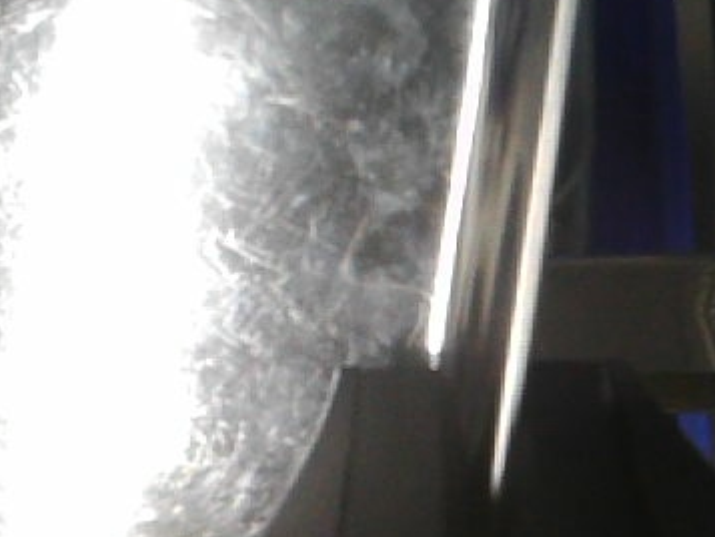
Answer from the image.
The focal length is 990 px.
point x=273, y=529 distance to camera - 3.5 inches
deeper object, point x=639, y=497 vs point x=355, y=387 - Point x=355, y=387
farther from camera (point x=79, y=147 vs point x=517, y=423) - Point x=79, y=147
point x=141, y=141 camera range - 6.1 inches
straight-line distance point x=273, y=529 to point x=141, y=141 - 3.3 inches
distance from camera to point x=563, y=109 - 4.9 inches
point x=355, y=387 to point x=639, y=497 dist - 1.3 inches
